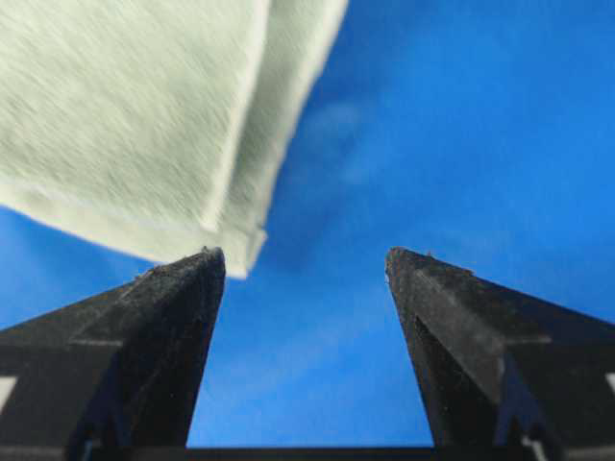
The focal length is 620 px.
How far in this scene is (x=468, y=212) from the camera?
30.8 centimetres

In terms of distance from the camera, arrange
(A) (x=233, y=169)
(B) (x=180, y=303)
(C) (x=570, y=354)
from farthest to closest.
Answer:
1. (A) (x=233, y=169)
2. (B) (x=180, y=303)
3. (C) (x=570, y=354)

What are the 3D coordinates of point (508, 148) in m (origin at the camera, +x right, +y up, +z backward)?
(0.102, 0.045, -0.311)

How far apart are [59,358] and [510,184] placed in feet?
0.88

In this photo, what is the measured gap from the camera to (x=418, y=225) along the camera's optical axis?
0.30 metres

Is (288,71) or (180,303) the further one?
(288,71)

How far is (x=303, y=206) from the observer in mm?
298

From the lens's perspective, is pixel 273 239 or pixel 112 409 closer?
pixel 112 409

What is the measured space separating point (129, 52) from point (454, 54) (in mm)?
156

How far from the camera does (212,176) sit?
0.25 m

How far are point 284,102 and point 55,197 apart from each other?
102mm

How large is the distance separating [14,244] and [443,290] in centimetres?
22.5

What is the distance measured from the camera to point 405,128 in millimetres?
304

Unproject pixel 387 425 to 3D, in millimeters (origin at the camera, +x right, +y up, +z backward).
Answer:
(40, -90, -300)

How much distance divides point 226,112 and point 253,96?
0.01m

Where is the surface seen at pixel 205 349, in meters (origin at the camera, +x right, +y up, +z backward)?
(-0.023, -0.026, -0.147)

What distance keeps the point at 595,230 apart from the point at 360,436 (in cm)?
15.7

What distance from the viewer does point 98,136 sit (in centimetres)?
25.2

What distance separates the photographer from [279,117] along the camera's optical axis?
262mm

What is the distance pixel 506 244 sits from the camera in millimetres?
310

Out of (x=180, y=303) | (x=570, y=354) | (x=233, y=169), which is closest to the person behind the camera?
(x=570, y=354)

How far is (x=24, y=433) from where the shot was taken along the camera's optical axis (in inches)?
3.04

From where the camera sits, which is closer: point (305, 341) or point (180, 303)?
point (180, 303)
